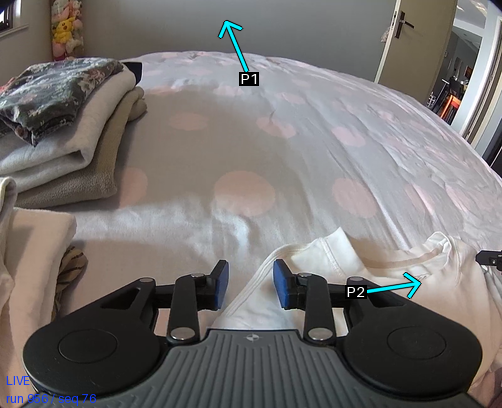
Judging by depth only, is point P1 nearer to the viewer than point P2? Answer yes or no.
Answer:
no
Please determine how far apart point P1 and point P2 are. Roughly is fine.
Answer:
1.79 metres
